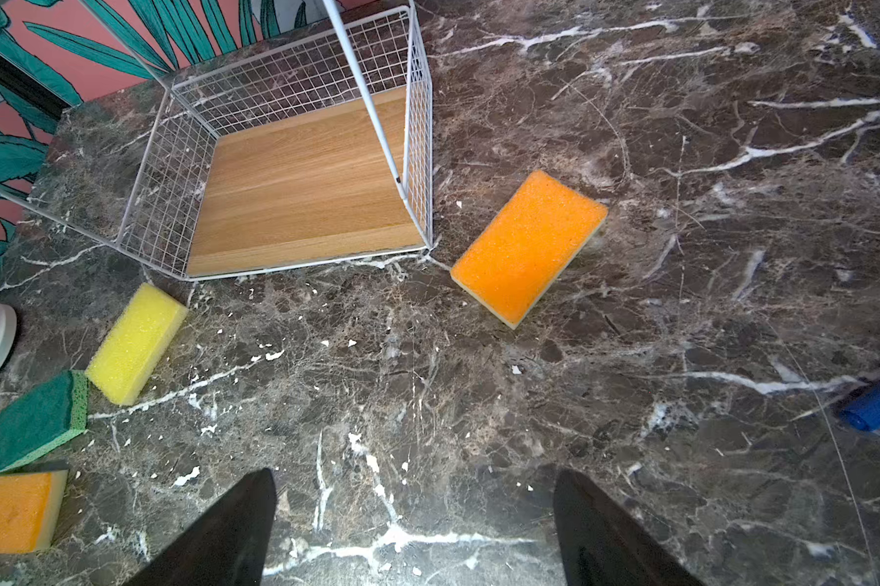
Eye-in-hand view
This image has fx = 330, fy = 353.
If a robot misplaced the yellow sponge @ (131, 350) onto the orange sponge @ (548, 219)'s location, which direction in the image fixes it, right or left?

left

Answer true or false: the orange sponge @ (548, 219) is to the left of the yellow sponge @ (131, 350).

false

